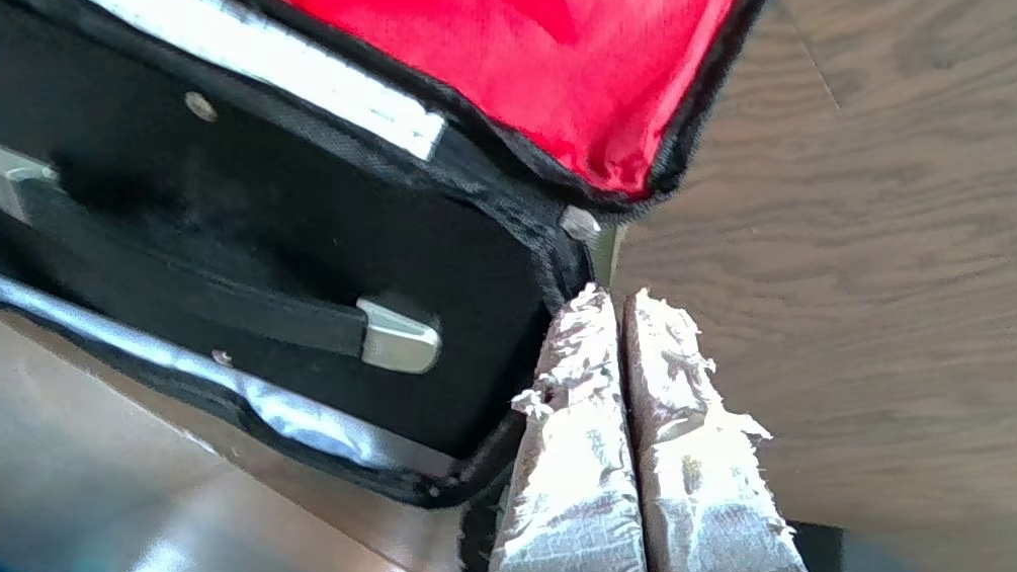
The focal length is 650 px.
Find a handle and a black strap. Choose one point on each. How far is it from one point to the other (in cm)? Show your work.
Handle: pixel (367, 332), depth: about 26.8 cm
Black strap: pixel (318, 324), depth: about 26.5 cm
Difference across the image: about 2.0 cm
Depth difference = 26.8 - 26.5 = 0.3 cm
Distance = sqrt(difference across the image^2 + depth difference^2) = sqrt(2.0^2 + 0.3^2) = 2.0 cm
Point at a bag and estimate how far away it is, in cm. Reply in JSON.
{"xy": [290, 185], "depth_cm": 22.7}
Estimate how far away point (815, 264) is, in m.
0.377
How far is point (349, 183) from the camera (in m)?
0.221
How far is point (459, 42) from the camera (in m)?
0.191
